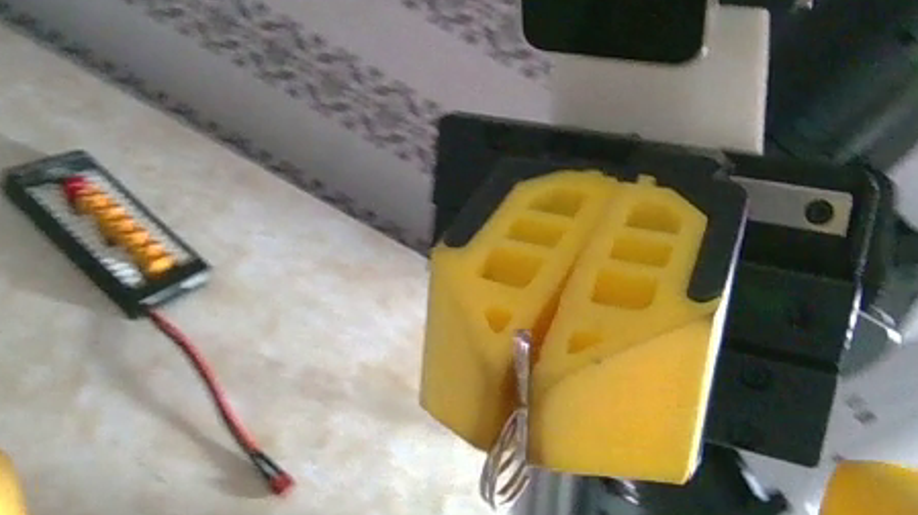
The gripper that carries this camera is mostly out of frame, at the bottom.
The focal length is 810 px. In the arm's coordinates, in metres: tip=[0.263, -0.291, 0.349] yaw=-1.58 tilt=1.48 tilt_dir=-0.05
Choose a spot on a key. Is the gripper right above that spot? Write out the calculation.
Key: pixel (516, 424)
Spot straight below the gripper: below the image
Gap right in the image ≈ 0.021 m
Gap up in the image ≈ 0.027 m
Image right, in the arm's axes = (cos(yaw), sin(yaw)) = (cos(-1.58), sin(-1.58)) = (-0.009, -1.000)
Image up, in the arm's axes = (-sin(yaw), cos(yaw)) = (1.000, -0.009)
Move = gap right · image right + gap up · image up = 0.021 · (-0.009, -1.000) + 0.027 · (1.000, -0.009) = (0.027, -0.021) m
New position = tip + move = (0.263, -0.291) + (0.027, -0.021) = (0.290, -0.312) m
Distance to move = √(0.027² + (-0.021)²) = 0.034 m
Lined up (within 0.02 m)? 0.034 ≥ 0.02, so no
